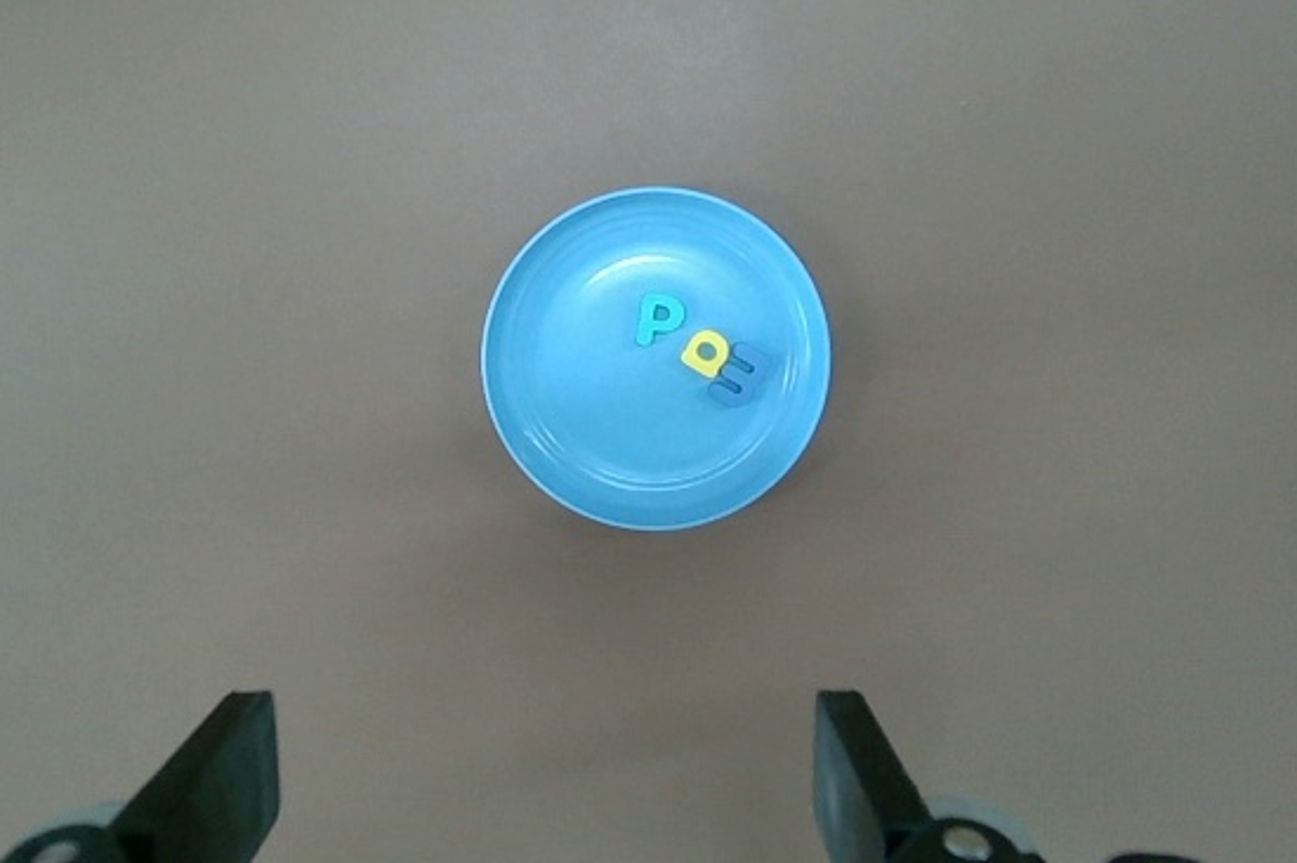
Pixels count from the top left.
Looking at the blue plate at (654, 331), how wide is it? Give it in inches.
Around 7.7in across.
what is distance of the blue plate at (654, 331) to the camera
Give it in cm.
About 53.2cm.
